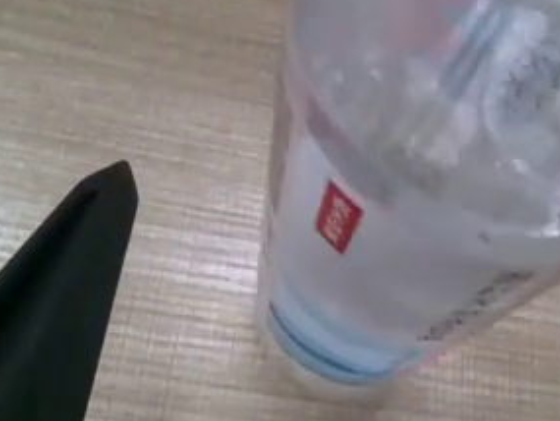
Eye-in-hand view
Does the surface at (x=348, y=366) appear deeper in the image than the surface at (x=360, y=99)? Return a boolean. true
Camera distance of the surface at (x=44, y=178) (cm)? 23.5 centimetres
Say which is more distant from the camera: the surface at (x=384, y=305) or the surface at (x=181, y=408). the surface at (x=181, y=408)
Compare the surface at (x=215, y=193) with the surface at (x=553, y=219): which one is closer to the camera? the surface at (x=553, y=219)
